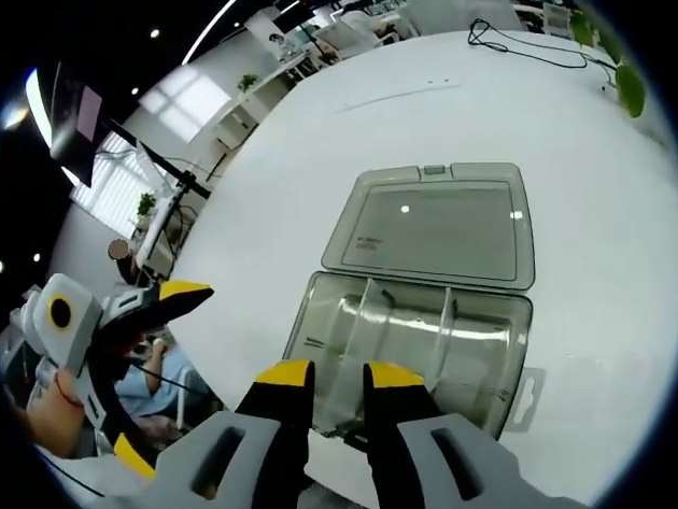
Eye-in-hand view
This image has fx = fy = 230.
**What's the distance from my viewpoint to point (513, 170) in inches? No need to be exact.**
6 inches.

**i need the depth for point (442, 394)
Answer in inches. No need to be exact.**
5 inches.

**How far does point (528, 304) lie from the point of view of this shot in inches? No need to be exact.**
4 inches.

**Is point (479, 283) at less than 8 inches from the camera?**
Yep.

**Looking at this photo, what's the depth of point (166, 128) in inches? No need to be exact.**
123 inches.

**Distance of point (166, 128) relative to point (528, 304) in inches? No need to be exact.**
213 inches.

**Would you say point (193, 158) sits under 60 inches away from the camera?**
Nope.

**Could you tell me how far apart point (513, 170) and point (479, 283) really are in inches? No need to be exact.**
4 inches.

